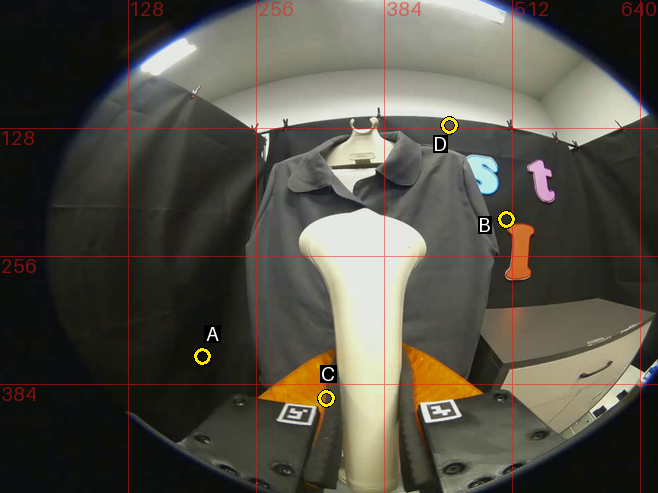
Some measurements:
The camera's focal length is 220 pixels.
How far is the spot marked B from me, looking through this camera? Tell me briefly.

876 mm or so.

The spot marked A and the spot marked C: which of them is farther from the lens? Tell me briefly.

The spot marked A lies farther out.

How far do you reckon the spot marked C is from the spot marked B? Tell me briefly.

They're about 1229 mm apart.

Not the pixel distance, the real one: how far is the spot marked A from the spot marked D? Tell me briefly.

Around 1865 mm, point to point.

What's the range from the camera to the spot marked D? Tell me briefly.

It's 1017 mm away.

